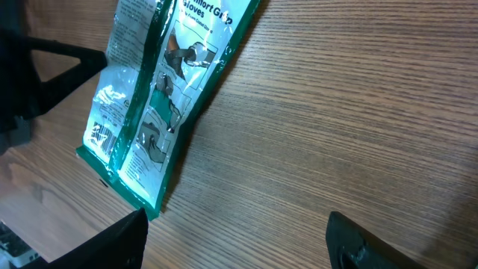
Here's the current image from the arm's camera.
how far do my fingers have to go to hit the green packet located at column 175, row 37, each way
In cm, please. Use signs: + is left and up and forward.
Answer: (+5.4, +6.0, +15.0)
